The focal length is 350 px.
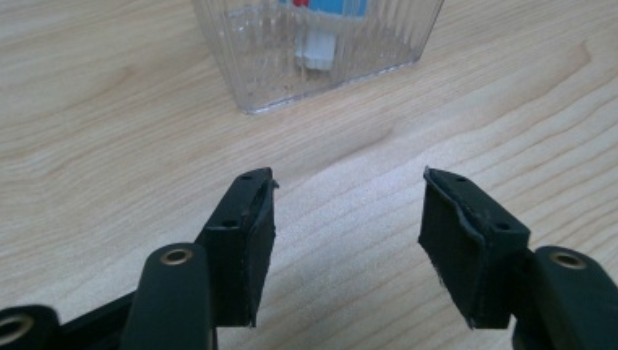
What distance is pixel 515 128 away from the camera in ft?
0.528

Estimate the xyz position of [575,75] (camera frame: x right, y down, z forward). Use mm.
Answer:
(139, -52, 180)

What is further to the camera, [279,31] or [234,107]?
[234,107]

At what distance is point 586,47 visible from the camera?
19.1 cm

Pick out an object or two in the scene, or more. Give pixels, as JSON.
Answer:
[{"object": "clear plastic container", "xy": [320, 44]}]

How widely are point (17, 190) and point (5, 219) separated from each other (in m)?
0.013

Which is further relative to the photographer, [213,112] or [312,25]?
[213,112]

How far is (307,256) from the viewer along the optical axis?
0.128 metres

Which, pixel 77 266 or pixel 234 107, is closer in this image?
pixel 77 266

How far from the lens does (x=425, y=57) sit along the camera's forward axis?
18.5cm

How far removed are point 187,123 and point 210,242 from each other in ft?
0.329

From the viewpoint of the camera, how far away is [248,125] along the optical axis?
15.9 cm

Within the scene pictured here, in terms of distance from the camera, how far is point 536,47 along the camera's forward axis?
0.627 ft

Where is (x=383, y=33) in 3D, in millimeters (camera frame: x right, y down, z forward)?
(33, -62, 154)

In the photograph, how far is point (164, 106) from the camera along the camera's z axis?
164mm

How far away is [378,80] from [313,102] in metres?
0.036

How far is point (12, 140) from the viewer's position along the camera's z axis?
0.499 ft
